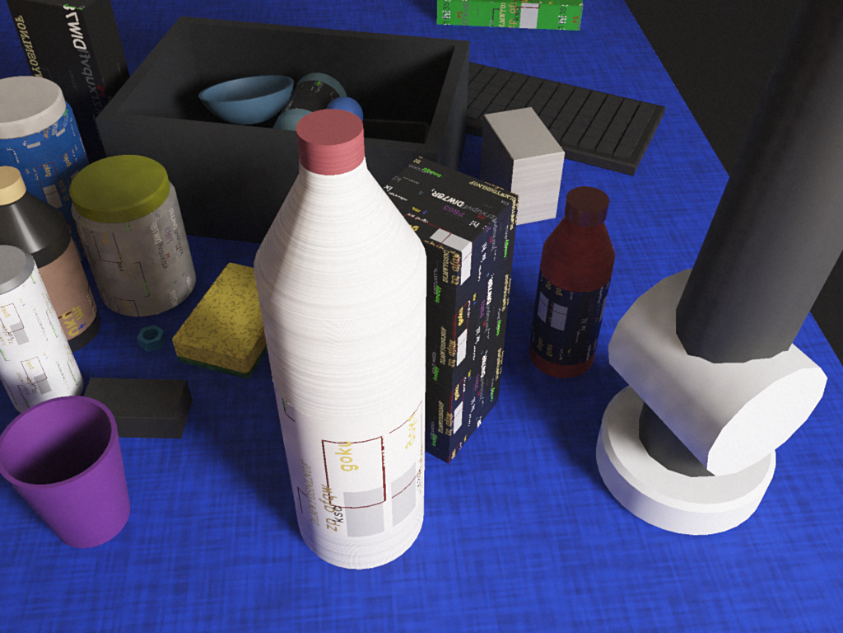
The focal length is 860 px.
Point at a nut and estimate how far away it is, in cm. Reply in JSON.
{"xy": [151, 334], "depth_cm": 72.2}
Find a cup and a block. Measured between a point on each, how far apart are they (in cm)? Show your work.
Cup: at (62, 454), depth ≈ 58.9 cm
Block: at (523, 161), depth ≈ 78.3 cm
Gap in the image plane ≈ 41.1 cm
Depth gap = 78.3 - 58.9 = 19.4 cm
Total distance = sqrt(gap in the image plane^2 + depth gap^2) = sqrt(41.1^2 + 19.4^2) = 45.4 cm
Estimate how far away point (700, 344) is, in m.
0.515
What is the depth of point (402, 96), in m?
0.891
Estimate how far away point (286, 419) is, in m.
0.490
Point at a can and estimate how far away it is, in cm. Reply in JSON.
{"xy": [31, 336], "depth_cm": 60.6}
